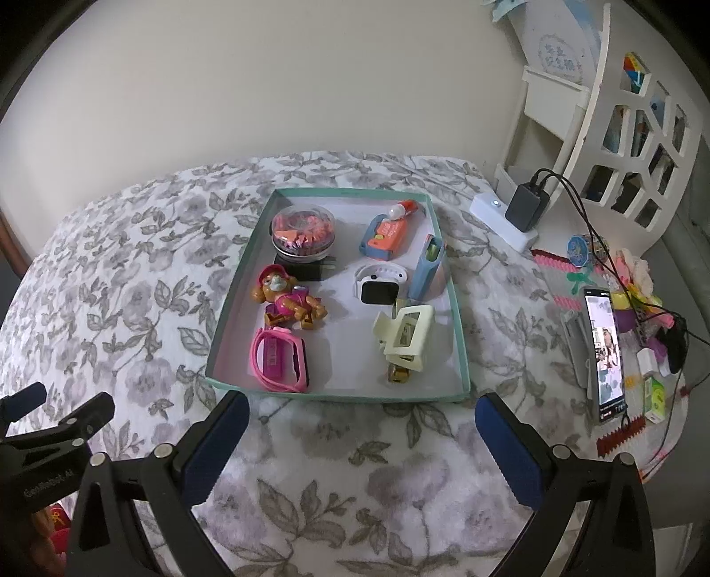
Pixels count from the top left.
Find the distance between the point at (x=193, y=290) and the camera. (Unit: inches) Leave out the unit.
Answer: 11.6
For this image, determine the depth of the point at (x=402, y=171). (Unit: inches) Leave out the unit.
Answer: 18.2
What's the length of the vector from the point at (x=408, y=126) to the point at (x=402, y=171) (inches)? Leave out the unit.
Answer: 5.2
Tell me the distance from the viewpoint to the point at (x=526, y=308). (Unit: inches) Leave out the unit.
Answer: 11.7
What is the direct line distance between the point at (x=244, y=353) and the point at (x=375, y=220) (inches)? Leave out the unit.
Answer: 8.9
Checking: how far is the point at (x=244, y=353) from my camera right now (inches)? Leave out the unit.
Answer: 9.9
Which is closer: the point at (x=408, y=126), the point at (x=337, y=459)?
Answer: point at (x=337, y=459)
